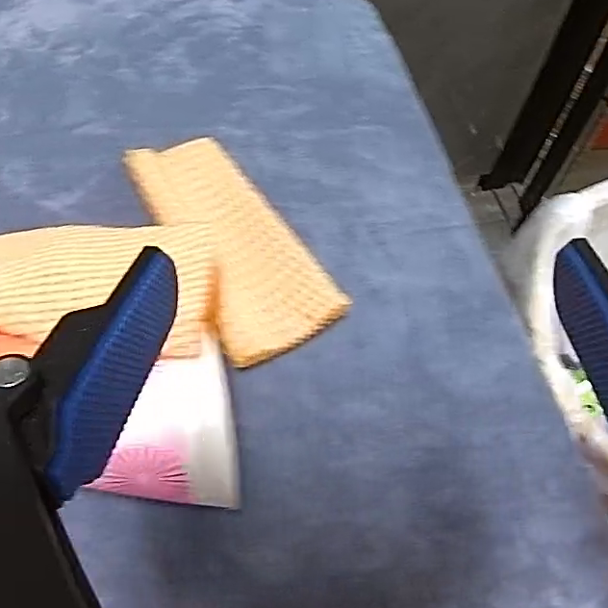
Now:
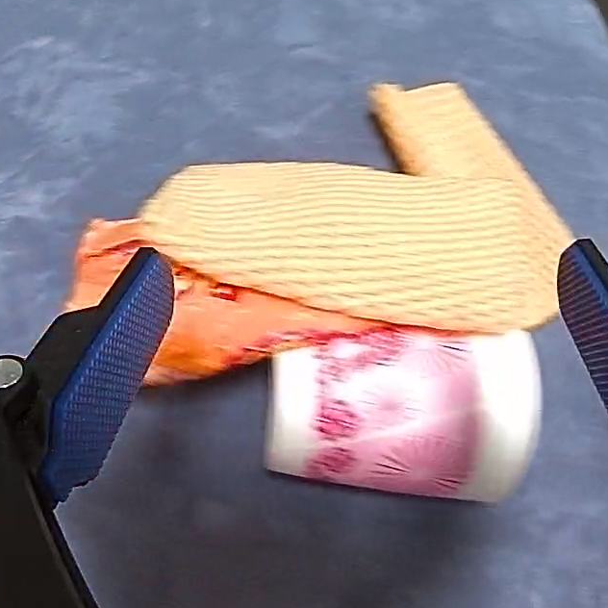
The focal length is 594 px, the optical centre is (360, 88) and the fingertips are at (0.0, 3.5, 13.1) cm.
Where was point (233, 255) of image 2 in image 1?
out of view
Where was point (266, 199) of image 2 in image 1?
[7, 260]
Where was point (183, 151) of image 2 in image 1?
out of view
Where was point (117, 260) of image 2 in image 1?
out of view
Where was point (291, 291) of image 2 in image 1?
[20, 329]
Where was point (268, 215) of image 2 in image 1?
[6, 272]
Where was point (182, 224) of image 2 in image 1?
out of view
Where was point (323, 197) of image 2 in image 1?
[47, 255]
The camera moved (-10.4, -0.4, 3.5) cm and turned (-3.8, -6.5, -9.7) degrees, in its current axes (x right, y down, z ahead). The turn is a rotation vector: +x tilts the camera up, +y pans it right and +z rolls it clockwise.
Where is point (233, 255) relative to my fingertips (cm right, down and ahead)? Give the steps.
In image 1: out of view, so can't triangulate
Depth ≈ 18.3 cm
Right of the camera ≈ -4.1 cm
Down from the camera ≈ 5.4 cm
From the fingertips = (right, down, depth) - fingertips = (-4.1, 5.4, 18.3) - (0.0, 3.5, 13.1) = (-4.1, 1.9, 5.2) cm
Between the fingers? no
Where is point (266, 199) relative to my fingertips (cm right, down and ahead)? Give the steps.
In image 1: (7, 260)
Lens distortion: too large to triangulate
Depth ≈ 20.6 cm
Right of the camera = (x - centre x) * depth / focal length = (266 - 360) * 20.6 / 594 = -3.3 cm
Down from the camera = (y - centre y) * depth / focal length = (199 - 88) * 20.6 / 594 = 3.8 cm
From the fingertips = (right, down, depth) - fingertips = (-3.3, 3.8, 20.6) - (0.0, 3.5, 13.1) = (-3.3, 0.3, 7.5) cm
Between the fingers? no
